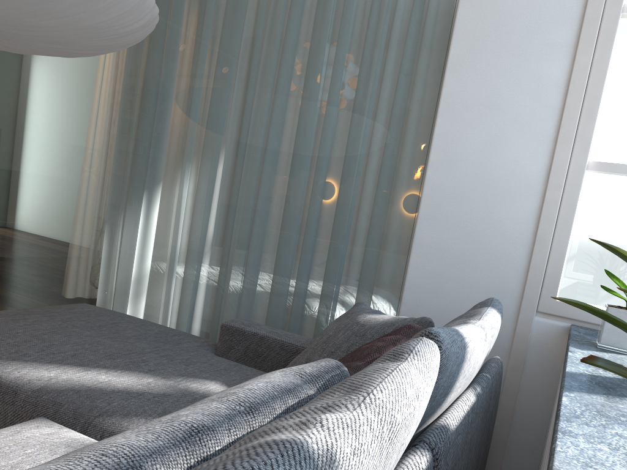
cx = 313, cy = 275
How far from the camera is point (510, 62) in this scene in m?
1.99

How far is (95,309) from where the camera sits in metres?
2.52

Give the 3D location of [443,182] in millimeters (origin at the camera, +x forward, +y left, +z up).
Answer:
(2117, -506, 364)

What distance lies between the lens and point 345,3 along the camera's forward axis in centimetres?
227

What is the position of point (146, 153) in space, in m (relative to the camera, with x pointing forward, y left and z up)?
(2.78, 0.86, 0.63)

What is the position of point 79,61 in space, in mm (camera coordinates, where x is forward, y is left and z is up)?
(2974, 1286, 1177)

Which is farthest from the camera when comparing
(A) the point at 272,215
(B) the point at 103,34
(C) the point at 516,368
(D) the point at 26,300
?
(D) the point at 26,300

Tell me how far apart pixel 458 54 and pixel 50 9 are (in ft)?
4.64

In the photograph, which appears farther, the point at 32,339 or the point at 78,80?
the point at 78,80

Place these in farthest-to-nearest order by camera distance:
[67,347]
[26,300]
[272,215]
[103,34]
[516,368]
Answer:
[26,300], [272,215], [516,368], [67,347], [103,34]

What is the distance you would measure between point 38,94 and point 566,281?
27.4 meters

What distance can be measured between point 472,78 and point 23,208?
2.63m

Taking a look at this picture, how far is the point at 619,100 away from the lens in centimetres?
2496

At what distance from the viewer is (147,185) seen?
2786 millimetres

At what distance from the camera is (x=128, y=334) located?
2173mm

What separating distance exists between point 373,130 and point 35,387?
5.09ft

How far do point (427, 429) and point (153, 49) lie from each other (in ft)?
7.97

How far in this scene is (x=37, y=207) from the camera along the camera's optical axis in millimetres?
3164

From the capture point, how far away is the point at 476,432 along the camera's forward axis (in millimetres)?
1405

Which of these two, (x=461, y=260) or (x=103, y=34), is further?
(x=461, y=260)

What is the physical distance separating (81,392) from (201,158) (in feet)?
4.63

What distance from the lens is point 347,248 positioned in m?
2.31

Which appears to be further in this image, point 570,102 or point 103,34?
point 570,102
